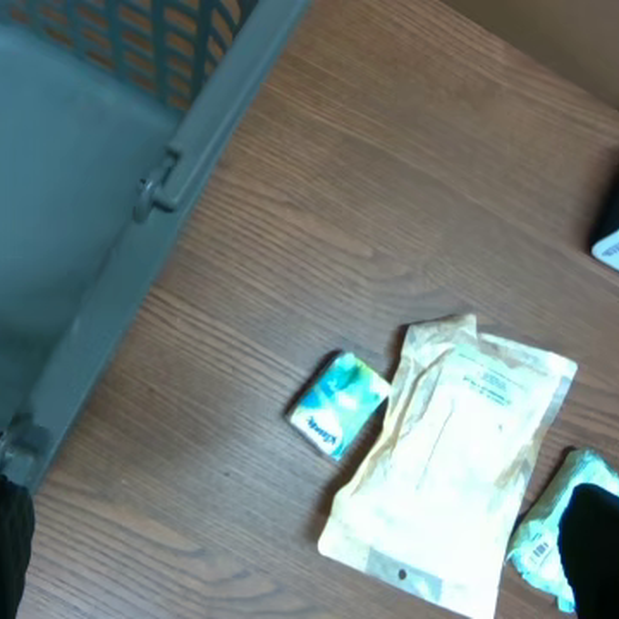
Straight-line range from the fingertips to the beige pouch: 37.7cm.
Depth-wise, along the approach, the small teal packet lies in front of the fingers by 29.5cm.
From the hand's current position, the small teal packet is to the right.
